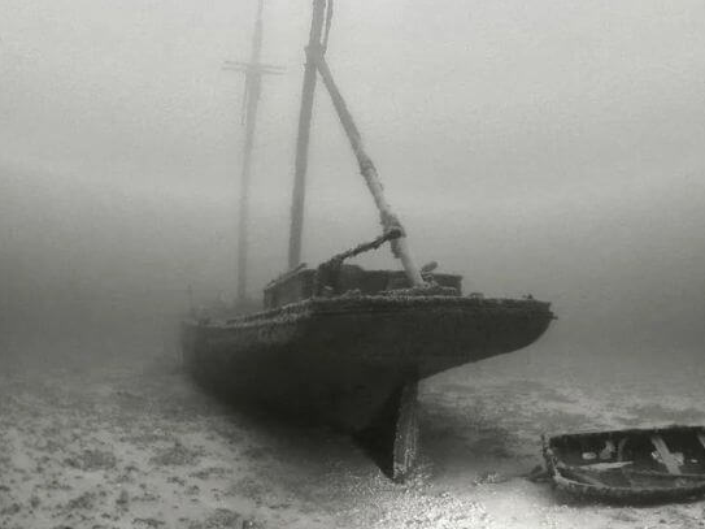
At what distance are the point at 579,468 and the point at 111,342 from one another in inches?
897

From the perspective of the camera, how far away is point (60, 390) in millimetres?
12822

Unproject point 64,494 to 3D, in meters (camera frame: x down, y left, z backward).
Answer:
(2.44, 2.98, -6.44)

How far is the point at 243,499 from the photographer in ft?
21.5

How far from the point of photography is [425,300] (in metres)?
7.35

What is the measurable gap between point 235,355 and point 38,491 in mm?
4126

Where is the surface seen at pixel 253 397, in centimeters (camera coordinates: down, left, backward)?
(250, 178, -1096)

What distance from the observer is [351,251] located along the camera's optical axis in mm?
7985

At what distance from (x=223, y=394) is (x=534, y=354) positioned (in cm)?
1681

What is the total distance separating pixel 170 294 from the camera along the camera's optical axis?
146ft

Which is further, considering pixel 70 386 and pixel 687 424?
pixel 70 386

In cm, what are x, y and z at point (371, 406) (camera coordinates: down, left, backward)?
(211, -32, -841)

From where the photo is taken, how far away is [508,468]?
725 cm

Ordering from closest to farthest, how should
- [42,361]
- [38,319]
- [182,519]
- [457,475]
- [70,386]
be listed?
1. [182,519]
2. [457,475]
3. [70,386]
4. [42,361]
5. [38,319]

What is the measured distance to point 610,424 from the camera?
9953 mm

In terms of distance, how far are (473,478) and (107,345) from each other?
67.7ft

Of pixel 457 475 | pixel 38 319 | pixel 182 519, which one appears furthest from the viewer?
pixel 38 319

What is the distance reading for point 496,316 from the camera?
7.88 m

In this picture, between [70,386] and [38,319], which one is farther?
[38,319]

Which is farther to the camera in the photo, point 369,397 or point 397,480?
point 369,397

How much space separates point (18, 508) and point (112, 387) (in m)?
7.63

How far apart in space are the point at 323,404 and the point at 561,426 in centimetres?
431

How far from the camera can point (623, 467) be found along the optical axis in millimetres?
6917
